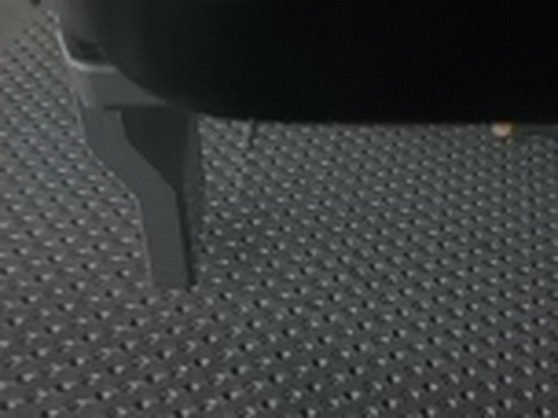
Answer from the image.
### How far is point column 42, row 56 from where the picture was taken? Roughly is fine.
847 millimeters

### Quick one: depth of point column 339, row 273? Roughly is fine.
662 millimeters

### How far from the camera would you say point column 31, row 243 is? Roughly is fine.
647 millimeters

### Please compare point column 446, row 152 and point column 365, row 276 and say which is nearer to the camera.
point column 365, row 276

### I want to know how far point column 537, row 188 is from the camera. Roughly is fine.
779 millimeters

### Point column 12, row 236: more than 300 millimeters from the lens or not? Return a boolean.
true

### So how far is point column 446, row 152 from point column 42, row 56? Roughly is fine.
311 millimeters

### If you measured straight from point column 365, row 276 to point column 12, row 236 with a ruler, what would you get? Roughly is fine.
207 millimeters

